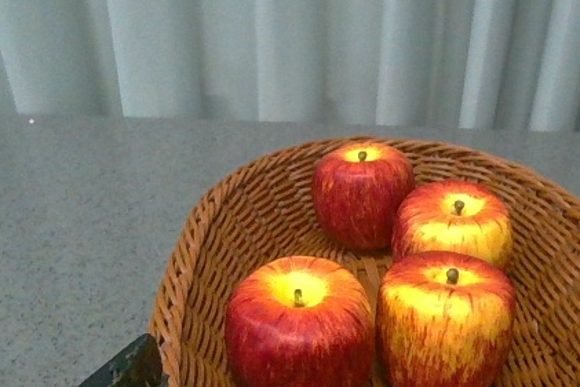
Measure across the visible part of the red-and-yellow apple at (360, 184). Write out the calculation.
Real size ≈ 7.3 cm
Endpoints: (337, 239), (379, 142)
Size in pixels = sqrt((379 - 337)^2 + (239 - 142)^2) = 106 px
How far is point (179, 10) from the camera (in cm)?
62.0
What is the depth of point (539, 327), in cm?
31.9
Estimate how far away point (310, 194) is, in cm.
40.6
